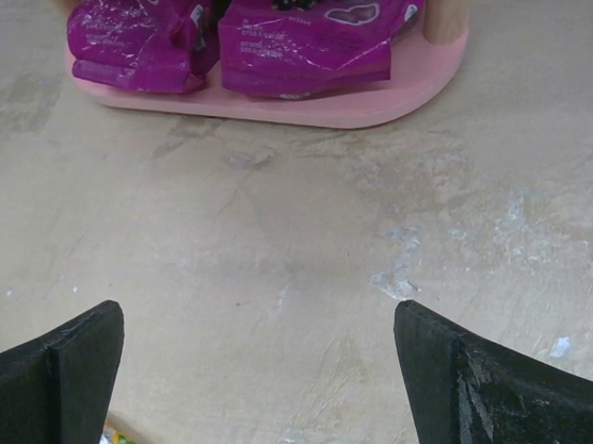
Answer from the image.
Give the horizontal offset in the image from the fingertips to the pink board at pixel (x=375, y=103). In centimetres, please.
8.9 centimetres to the right
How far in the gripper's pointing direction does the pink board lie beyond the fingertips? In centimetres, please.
roughly 24.0 centimetres
